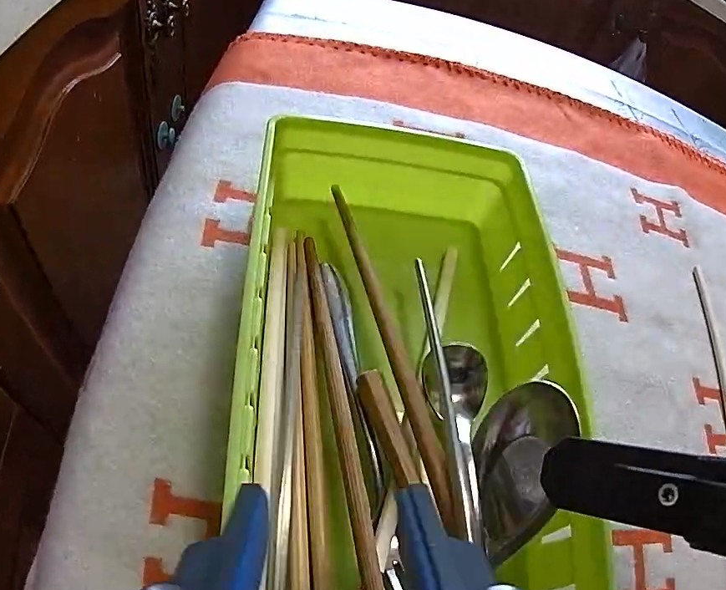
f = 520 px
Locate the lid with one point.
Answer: The camera can't see the lid from here.
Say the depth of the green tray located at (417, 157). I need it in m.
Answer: About 0.233 metres.
